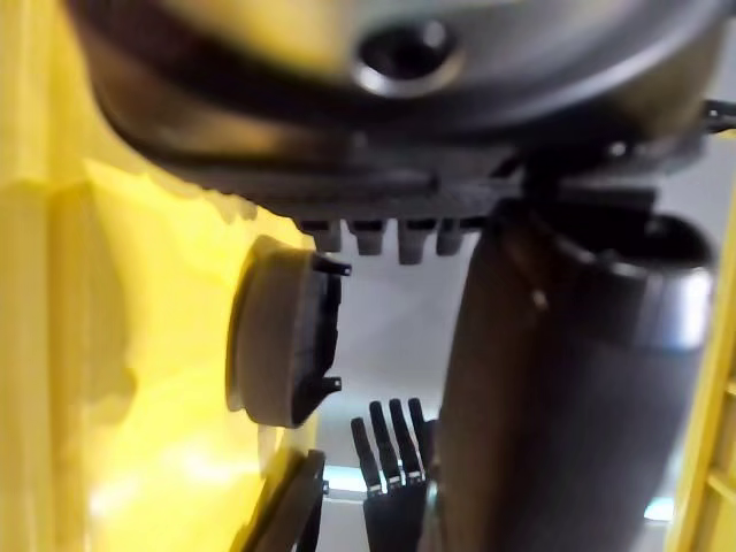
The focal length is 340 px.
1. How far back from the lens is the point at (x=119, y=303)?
Around 13.3 cm.
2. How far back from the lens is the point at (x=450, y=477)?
Around 6.9 cm.
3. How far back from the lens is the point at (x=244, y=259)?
Around 23.6 cm.
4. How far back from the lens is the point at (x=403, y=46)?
Around 4.0 cm.
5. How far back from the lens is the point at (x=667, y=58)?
Around 4.1 cm.
